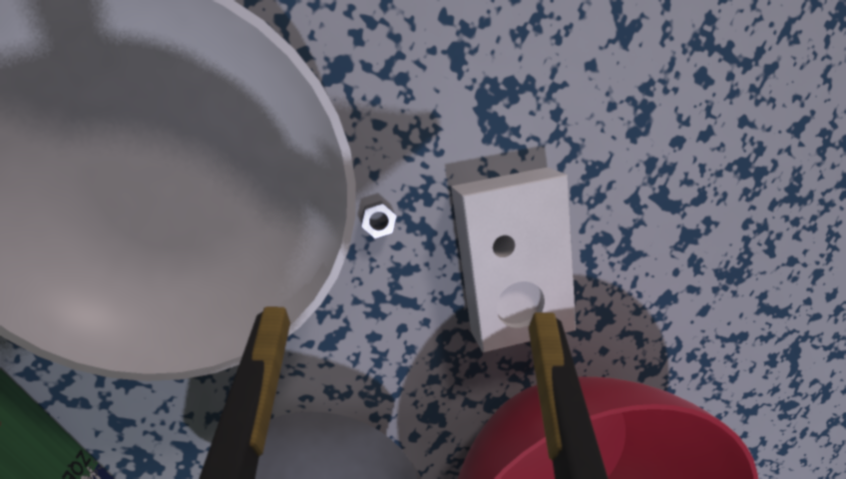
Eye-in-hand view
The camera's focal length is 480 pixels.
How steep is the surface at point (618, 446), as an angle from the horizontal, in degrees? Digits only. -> 1
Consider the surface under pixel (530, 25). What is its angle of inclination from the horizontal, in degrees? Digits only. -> 0
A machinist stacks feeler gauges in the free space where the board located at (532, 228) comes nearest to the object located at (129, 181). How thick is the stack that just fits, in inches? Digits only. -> 2
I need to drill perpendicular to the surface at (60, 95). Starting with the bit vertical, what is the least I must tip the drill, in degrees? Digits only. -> 26
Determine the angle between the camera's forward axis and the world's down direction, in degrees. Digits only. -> 20
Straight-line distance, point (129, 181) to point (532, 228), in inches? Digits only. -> 6
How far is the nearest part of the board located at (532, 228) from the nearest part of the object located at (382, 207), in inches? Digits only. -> 1
